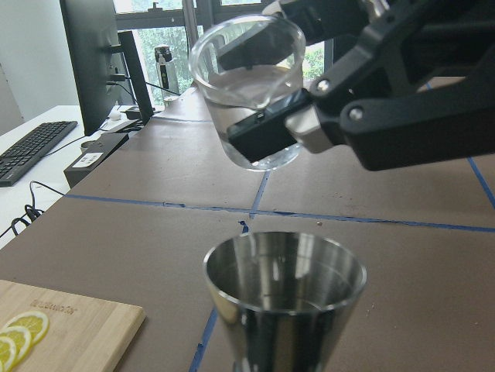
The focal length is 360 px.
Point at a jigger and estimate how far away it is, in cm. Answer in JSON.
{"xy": [286, 290], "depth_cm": 23.1}
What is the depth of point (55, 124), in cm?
134.5
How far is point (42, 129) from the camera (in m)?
1.314
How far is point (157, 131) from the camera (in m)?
0.986
